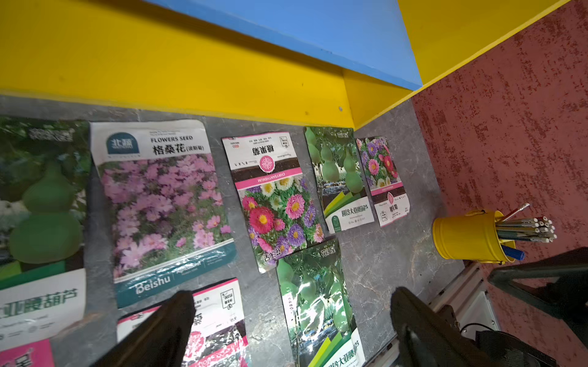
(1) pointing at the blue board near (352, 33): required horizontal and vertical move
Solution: right: 6.9 cm / up: 12.3 cm
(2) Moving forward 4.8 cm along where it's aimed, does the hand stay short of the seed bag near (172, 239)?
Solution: yes
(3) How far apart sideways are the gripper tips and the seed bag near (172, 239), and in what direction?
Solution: left: 12.4 cm
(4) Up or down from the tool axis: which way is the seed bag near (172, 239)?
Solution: down
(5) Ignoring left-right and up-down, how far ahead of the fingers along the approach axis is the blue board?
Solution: 21.8 cm
